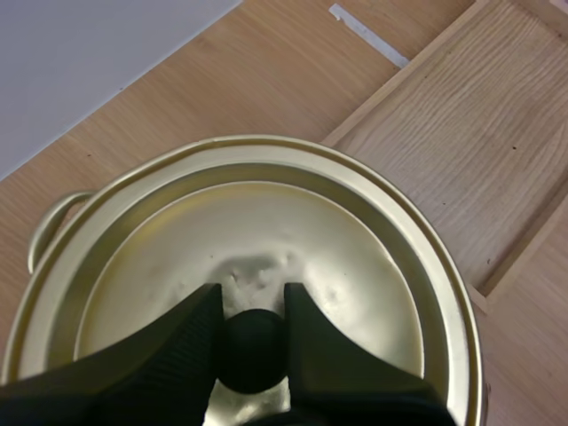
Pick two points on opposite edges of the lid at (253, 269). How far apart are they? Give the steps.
Physical span ≈ 16.0 cm
Opposite edges: (47, 251), (464, 289)
Apparent span = sqrt((464 - 47)^2 + (289 - 251)^2) = 419 px
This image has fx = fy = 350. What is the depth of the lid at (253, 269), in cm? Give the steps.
Distance = focal length * physical span / apparent span = 350 * 16.0 / 419 = 13.4 cm
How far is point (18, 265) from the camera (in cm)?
23.5
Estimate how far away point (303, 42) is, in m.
0.298
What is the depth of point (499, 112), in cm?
28.1
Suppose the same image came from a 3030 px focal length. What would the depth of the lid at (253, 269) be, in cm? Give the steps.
Distance = focal length * physical span / apparent span = 3030 * 16.0 / 419 = 115.7 cm
